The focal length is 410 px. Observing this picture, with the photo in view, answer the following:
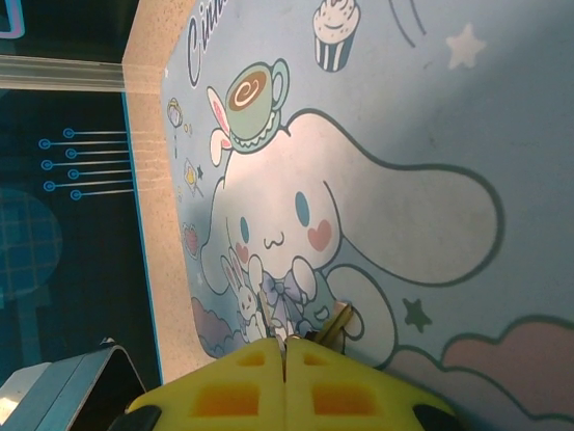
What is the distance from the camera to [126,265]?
2.354ft

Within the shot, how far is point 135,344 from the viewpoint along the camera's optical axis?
706 mm

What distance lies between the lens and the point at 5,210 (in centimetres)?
63.9

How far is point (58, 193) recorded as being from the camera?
679 mm

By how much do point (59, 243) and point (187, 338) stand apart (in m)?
0.335

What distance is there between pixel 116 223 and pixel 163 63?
363 mm

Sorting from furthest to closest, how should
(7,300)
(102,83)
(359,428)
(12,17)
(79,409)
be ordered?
1. (102,83)
2. (7,300)
3. (12,17)
4. (79,409)
5. (359,428)

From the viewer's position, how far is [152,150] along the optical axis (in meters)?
0.549

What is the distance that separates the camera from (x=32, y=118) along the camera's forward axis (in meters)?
0.673

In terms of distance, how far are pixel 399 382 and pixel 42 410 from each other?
94mm

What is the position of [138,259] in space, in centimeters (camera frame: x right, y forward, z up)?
(-26.8, 72.9, -7.9)

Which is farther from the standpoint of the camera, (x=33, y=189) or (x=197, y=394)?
(x=33, y=189)

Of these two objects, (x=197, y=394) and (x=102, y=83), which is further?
(x=102, y=83)

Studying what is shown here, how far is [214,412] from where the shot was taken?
0.072 meters

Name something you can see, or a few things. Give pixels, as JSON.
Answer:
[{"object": "pale blue tin", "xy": [433, 112]}]

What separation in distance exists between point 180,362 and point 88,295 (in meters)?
0.250

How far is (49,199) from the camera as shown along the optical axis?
2.203ft

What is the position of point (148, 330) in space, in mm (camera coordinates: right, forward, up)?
(-246, 720, -205)
